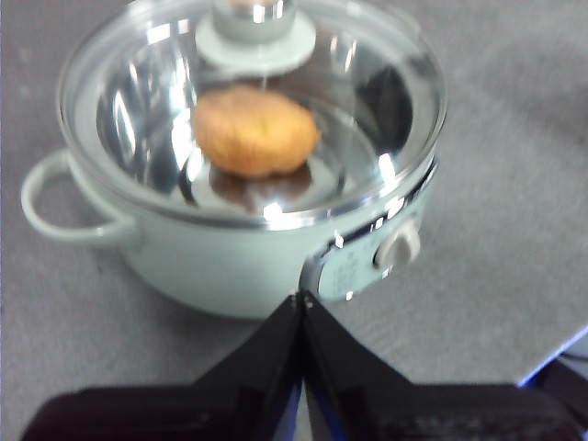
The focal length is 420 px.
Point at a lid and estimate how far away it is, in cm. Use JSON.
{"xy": [354, 62], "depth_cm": 32.1}
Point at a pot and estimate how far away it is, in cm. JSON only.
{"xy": [223, 243], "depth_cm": 21.2}
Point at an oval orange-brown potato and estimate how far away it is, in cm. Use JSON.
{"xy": [255, 133], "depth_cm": 29.6}
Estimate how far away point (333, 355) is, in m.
0.089
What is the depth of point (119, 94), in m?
0.288
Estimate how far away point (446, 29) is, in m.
0.546
